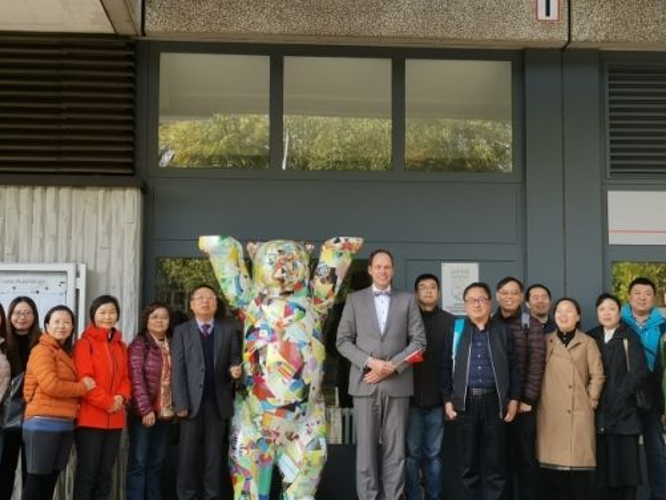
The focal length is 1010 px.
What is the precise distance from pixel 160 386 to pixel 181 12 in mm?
3086

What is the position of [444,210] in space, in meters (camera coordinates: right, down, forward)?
(0.95, -0.33, 8.60)

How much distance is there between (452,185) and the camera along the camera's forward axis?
340 inches

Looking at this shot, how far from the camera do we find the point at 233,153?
855cm

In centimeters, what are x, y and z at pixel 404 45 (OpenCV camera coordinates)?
(61, -174, 865)

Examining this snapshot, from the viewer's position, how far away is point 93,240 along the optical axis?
804 centimetres

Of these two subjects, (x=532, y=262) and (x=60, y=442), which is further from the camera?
(x=532, y=262)

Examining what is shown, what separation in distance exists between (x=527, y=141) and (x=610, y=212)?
3.11ft

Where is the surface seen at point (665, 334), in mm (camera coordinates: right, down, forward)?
(2595, 659, 7898)

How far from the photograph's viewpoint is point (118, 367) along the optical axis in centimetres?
709

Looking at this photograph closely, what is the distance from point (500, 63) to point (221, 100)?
244 cm

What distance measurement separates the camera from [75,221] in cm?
804

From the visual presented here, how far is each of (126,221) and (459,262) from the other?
9.11 feet

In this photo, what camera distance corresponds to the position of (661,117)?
883 centimetres

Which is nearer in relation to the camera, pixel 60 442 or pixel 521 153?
pixel 60 442

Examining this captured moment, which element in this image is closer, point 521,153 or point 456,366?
point 456,366

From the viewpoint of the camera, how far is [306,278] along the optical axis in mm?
7517

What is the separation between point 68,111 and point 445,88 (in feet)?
10.4

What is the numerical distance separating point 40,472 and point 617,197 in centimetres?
520

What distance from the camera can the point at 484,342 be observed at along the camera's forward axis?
24.1 ft

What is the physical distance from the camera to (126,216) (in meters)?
8.09
